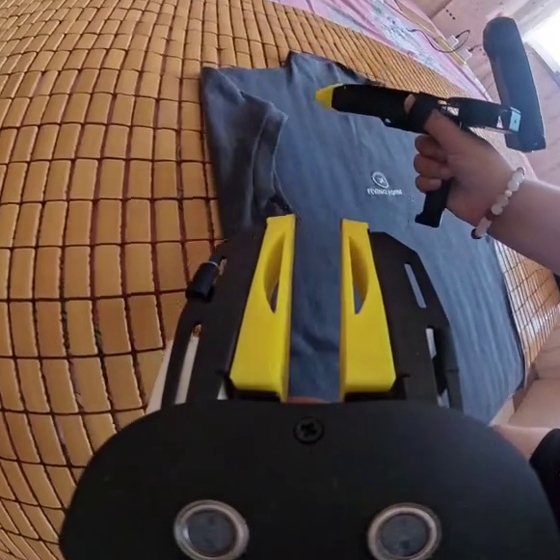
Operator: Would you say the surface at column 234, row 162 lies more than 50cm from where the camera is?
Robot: Nope
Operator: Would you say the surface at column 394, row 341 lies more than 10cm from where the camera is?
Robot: Nope
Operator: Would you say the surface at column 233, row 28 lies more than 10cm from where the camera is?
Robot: Yep
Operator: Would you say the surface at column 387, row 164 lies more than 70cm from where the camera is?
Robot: Nope
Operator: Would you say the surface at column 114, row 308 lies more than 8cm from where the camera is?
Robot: Yep
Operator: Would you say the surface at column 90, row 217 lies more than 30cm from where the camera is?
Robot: Nope
